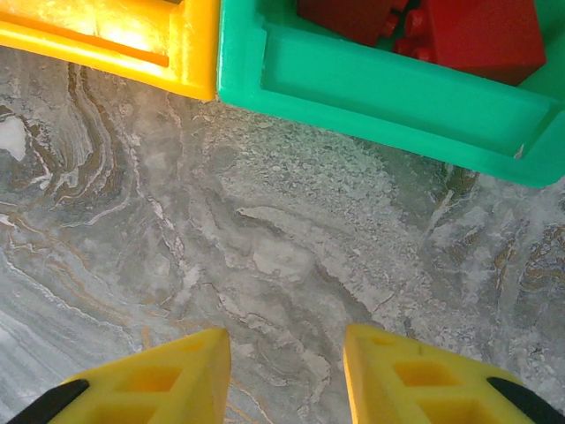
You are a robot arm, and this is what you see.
Operator: If the end effector wanted to touch the orange-yellow bin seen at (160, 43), how should it shift along each of its own axes in m? Format: JSON Use signs: + is right and down and forward.
Robot: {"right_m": -0.043, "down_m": -0.074, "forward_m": 0.060}
Operator: Determine if the end effector, advanced 0.031 metres along its pointing direction, would still be short of the red lego seen at (489, 39). Format: JSON
Robot: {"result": true}
Operator: How far across, left or right, is the red lego seen at (489, 39) from the jaws in m? Format: JSON Count right as positive.
Robot: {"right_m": 0.071}
Operator: Up or down from the gripper's aim in the wrist cam: how far to the red lego seen at (489, 39) in m? Format: JSON Use signs: + is down.
Robot: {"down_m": -0.076}
